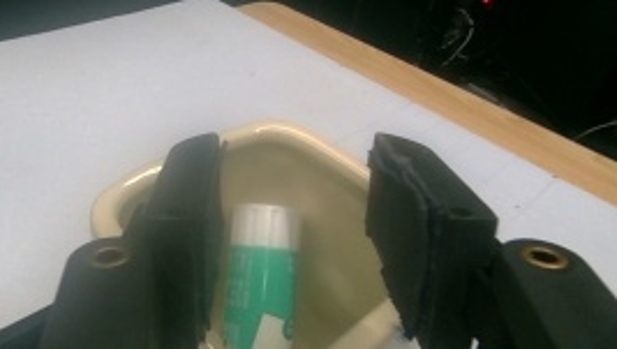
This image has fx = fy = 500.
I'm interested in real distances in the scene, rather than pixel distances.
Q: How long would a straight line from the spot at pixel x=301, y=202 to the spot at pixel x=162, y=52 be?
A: 309mm
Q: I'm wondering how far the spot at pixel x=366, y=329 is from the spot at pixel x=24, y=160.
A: 266mm
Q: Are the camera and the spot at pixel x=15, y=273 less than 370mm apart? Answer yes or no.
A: Yes
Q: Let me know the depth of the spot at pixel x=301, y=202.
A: 178mm
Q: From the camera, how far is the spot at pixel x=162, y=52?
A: 433mm
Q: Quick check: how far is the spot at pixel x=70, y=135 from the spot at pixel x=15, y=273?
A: 118mm
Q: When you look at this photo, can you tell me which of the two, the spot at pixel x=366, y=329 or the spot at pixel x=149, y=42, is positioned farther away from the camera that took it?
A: The spot at pixel x=149, y=42
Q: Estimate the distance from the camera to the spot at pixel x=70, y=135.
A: 321mm
